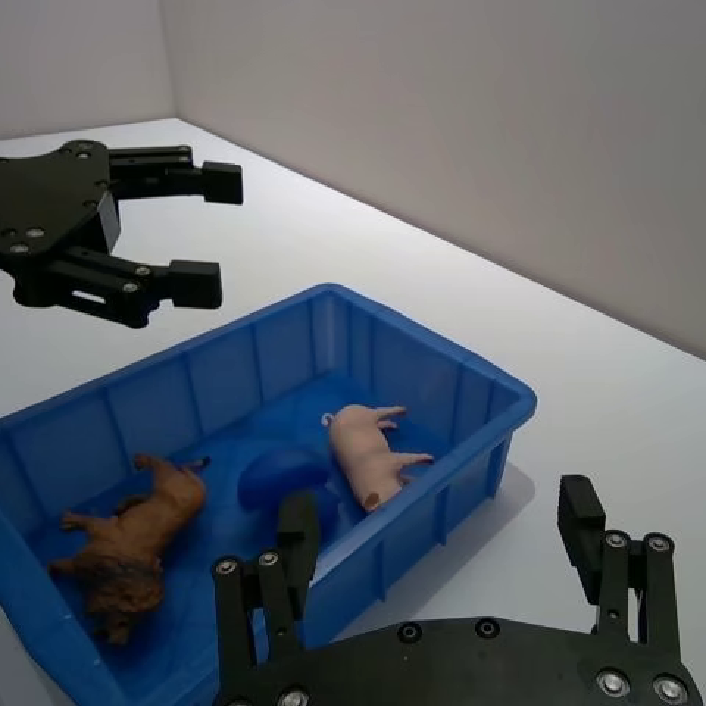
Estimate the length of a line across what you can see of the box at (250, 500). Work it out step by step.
Physical size: about 25.1 cm
Opposite edges: (0, 605), (525, 385)
Apparent size = sqrt((525 - 0)^2 + (605 - 385)^2) = 569 px
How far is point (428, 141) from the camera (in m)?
0.63
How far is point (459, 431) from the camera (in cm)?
36.8
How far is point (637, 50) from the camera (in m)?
0.44
